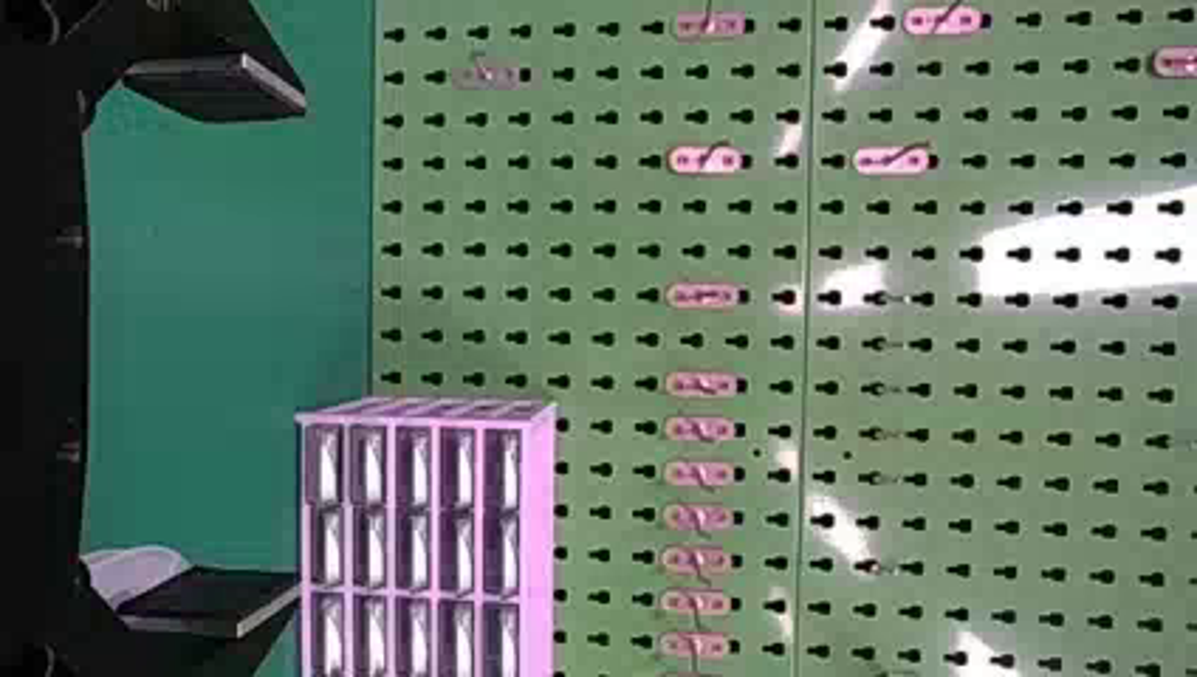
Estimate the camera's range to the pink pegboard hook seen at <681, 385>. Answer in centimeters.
69.3
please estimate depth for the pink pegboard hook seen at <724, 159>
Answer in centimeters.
67.8
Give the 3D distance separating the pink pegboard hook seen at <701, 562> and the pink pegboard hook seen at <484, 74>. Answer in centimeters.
61.4
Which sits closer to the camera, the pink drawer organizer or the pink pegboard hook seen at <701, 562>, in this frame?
pink drawer organizer
